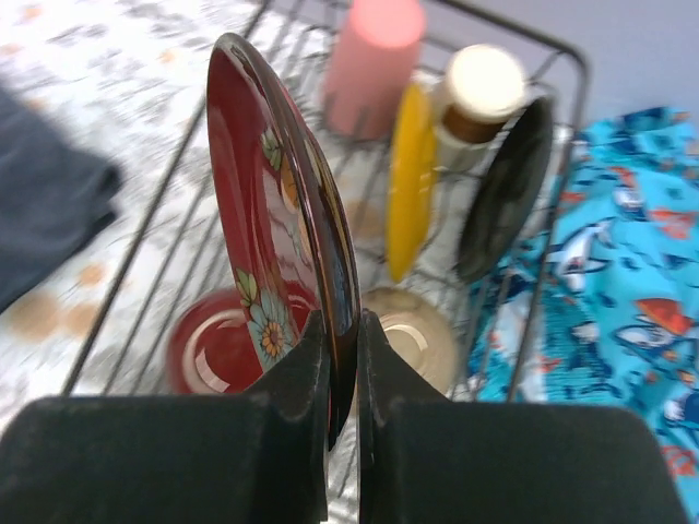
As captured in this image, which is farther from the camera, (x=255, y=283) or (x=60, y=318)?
(x=60, y=318)

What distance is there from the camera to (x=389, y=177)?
0.417m

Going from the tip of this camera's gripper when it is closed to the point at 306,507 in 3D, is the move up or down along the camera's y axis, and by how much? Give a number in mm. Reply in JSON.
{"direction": "down", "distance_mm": 18}

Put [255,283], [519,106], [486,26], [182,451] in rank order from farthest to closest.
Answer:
1. [486,26]
2. [519,106]
3. [255,283]
4. [182,451]

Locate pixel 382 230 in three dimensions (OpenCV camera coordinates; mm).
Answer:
(31, -34, 403)

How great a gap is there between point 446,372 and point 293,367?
0.768 feet

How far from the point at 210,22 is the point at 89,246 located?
25.6 cm

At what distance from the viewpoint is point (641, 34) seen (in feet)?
1.198

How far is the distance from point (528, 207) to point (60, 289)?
0.372m

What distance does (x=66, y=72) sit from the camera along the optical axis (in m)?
0.406

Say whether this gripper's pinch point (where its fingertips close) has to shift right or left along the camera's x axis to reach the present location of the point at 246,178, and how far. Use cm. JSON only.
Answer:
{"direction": "left", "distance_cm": 4.5}

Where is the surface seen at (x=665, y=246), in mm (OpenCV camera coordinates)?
(296, -19, 398)

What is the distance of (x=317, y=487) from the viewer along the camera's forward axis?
2.63 inches

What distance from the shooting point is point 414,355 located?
0.297 metres

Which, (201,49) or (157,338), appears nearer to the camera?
(157,338)

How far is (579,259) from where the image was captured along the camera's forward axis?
362 millimetres

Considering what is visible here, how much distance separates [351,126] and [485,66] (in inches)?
4.61

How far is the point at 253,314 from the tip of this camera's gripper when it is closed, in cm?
9.0

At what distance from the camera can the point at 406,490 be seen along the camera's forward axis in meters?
0.031

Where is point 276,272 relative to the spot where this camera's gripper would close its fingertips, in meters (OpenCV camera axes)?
(-0.031, -0.017, 0.042)

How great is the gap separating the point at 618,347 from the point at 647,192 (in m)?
0.174

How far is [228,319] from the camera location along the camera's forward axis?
28.2 cm

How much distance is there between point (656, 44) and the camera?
1.210 ft

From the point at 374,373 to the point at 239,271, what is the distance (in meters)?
0.152

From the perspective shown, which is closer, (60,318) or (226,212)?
(226,212)

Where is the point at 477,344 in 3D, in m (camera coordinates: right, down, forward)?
(0.107, 0.065, 0.357)

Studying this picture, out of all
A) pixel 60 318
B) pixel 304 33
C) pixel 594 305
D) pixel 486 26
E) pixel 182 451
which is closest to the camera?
pixel 182 451
